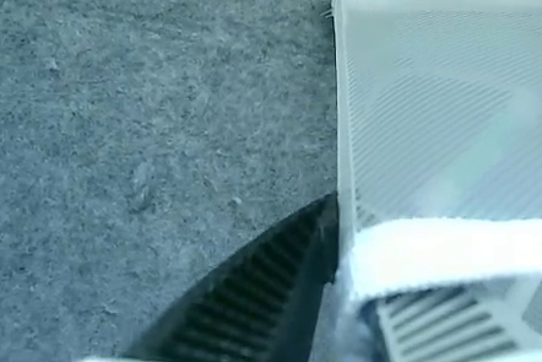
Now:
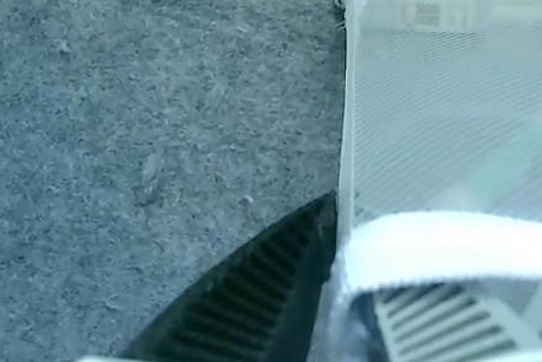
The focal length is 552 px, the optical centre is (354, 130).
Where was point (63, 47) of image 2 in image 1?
[52, 65]
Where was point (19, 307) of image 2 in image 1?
[22, 316]
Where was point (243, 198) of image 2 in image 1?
[231, 200]
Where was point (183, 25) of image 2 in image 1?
[165, 38]
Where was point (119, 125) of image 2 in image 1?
[109, 137]
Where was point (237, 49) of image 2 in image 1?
[218, 58]
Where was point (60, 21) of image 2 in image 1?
[48, 40]
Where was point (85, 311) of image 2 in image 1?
[85, 316]
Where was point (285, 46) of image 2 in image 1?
[264, 52]
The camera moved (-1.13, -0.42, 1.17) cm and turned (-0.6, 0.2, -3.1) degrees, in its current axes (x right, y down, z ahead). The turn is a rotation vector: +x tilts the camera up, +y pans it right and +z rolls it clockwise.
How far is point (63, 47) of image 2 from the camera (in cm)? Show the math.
Same point in image 1: (52, 65)
Lens distortion: small
Without the rotation = (52, 65) rotated by (0.6, -0.2, 3.1) degrees = (53, 43)
Parallax in x = 53 − 63 = -10 px
Pixels from centre = 53 − 354 = -301 px
Depth = (focal length × move right − pixels from centre × move ahead) / parallax = (552 × (-1.13) − (-301) × 1.17) / (-10) = (-623.76 − (-352.17)) / (-10) = -271.59 / (-10) = 27.2 cm
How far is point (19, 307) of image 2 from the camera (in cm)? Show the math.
Same point in image 1: (22, 316)
Lens distortion: small
Without the rotation = (22, 316) rotated by (0.6, -0.2, 3.1) degrees = (11, 292)
Parallax in y = 292 − 307 = -15 px
Pixels from centre = 292 − 130 = 162 px
Depth = (focal length × move down − pixels from centre × move ahead) / parallax = (552 × (-0.42) − 162 × 1.17) / (-15) = (-231.84 − 189.54) / (-15) = -421.38 / (-15) = 28.1 cm
